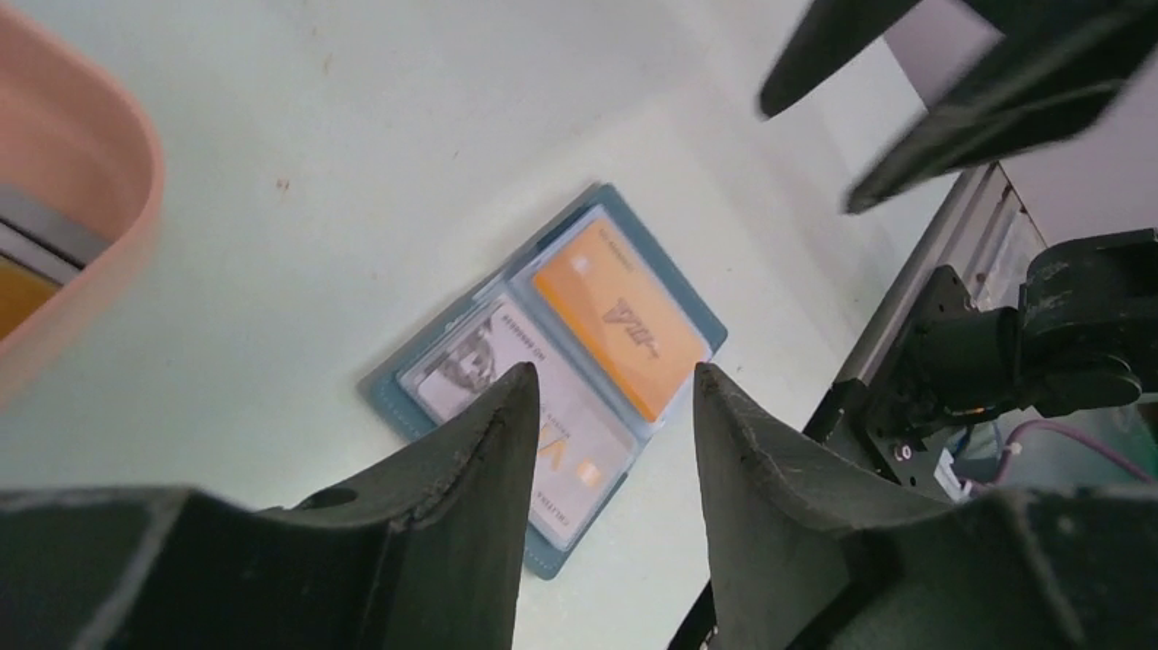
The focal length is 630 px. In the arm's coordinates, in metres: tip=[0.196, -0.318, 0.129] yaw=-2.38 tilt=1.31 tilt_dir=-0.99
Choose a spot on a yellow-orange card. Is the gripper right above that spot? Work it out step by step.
Yellow-orange card: at (594, 282)
Spot straight below the gripper: (447, 444)
Gap right in the image ≈ 0.055 m
Gap up in the image ≈ 0.076 m
Image right, in the arm's axes = (cos(yaw), sin(yaw)) = (cos(-2.38), sin(-2.38)) = (-0.724, -0.690)
Image up, in the arm's axes = (-sin(yaw), cos(yaw)) = (0.690, -0.724)
Move = gap right · image right + gap up · image up = 0.055 · (-0.724, -0.690) + 0.076 · (0.690, -0.724) = (0.013, -0.093) m
New position = tip + move = (0.196, -0.318) + (0.013, -0.093) = (0.209, -0.411) m
Distance to move = √(0.013² + (-0.093)²) = 0.094 m
Lined up (within 0.02 m)? 0.094 ≥ 0.02, so no
